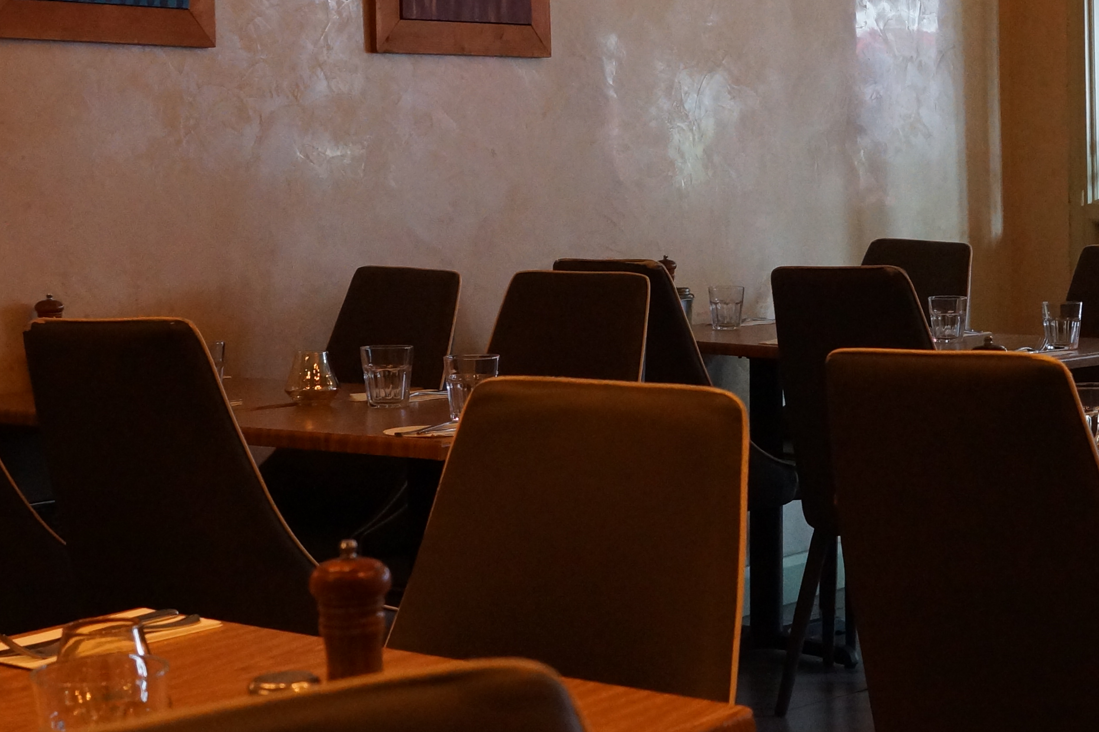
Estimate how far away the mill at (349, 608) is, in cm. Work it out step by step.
Opposite edges: (342, 541), (367, 674)
Real span ≈ 10.4 cm
Apparent span = √((367 - 342)² + (674 - 541)²) = 135 px
Focal length ≈ 2380 px
Depth = focal length × real span / apparent span = 2380 × 10.4 / 135 = 183.3 cm
